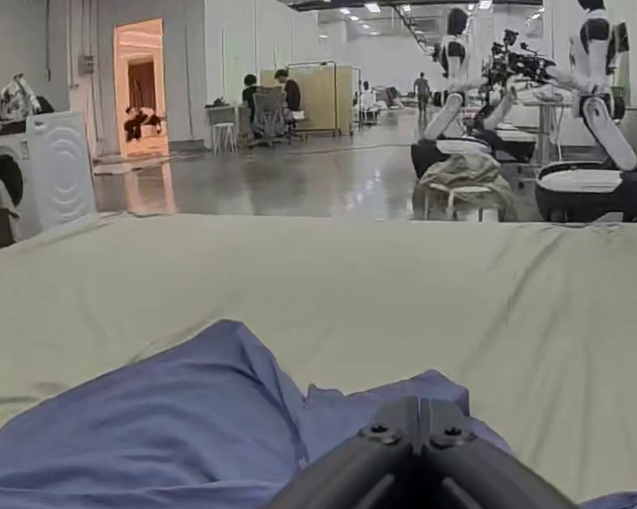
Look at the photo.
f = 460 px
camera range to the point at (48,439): 43.3 centimeters
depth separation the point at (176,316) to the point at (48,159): 189.4 centimeters
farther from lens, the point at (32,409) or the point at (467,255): the point at (467,255)
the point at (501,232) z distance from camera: 102.2 centimeters
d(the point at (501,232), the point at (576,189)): 160.4 centimeters
